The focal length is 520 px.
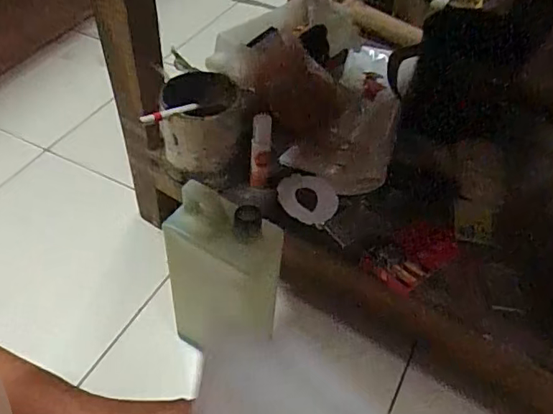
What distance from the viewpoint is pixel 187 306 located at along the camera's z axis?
528 mm

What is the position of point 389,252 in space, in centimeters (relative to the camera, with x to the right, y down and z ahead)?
(10.6, 4.3, 49.2)

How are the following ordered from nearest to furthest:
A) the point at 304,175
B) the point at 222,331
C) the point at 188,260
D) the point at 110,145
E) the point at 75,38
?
the point at 188,260, the point at 222,331, the point at 304,175, the point at 110,145, the point at 75,38

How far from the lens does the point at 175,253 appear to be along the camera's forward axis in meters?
0.475

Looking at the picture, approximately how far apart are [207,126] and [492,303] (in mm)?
315

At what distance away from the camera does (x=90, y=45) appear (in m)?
0.981

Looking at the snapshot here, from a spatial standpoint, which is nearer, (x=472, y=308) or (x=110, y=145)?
(x=472, y=308)

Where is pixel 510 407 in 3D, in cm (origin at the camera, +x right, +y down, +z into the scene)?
(22.6, 19.4, 50.4)

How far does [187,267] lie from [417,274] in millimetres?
214

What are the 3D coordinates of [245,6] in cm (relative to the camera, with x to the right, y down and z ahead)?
(-7.6, -48.5, 126.9)

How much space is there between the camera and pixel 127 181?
76.5 centimetres

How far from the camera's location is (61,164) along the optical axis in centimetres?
81.8

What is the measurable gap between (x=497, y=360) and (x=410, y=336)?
7.9 cm

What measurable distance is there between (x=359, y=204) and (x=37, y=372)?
364 mm

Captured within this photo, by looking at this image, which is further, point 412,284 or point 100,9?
point 100,9

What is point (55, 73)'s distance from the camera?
1.031m

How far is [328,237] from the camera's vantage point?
51.6cm

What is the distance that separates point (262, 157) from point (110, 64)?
0.620 ft

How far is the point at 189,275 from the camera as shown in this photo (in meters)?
0.479

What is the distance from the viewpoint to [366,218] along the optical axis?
1.857 feet

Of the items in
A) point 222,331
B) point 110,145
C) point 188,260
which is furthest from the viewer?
point 110,145

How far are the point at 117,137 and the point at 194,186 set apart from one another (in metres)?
0.368

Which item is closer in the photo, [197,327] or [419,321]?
[419,321]
